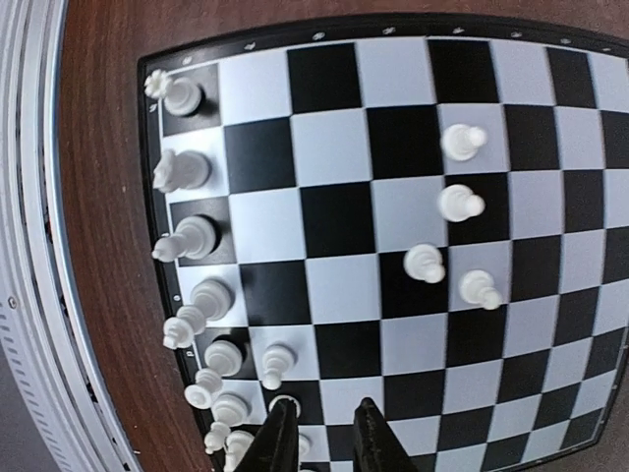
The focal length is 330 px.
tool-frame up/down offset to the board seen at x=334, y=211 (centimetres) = up by 4
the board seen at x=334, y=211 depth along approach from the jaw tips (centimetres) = 7
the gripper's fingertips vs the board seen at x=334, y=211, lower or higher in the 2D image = lower
